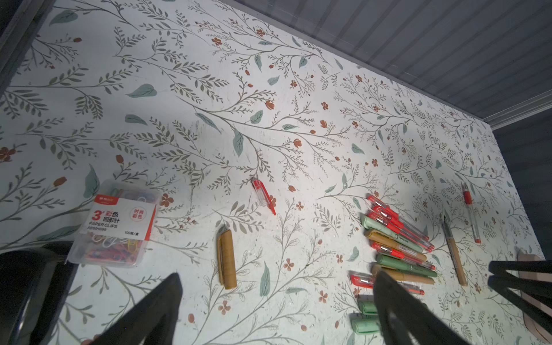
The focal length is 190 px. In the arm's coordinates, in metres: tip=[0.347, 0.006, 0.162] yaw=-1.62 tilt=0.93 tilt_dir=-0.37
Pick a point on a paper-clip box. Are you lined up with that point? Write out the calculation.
Paper-clip box: pixel (116, 224)
Going straight down, the gripper lands at: (227, 269)
Error right in the picture ≈ -0.104 m
Error up in the picture ≈ 0.037 m
Picture right, in the arm's axes = (cos(yaw), sin(yaw)) = (cos(-1.62), sin(-1.62)) = (-0.049, -0.999)
Picture up, in the arm's axes = (-sin(yaw), cos(yaw)) = (0.999, -0.049)
Move = error right × picture right + error up × picture up = -0.104 × (-0.049, -0.999) + 0.037 × (0.999, -0.049) = (0.042, 0.102) m
Goal = tip + move = (0.347, 0.006) + (0.042, 0.102) = (0.389, 0.108) m
Distance to move = √(0.042² + 0.102²) = 0.110 m
Lined up (within 0.02 m)? 0.110 ≥ 0.02, so no
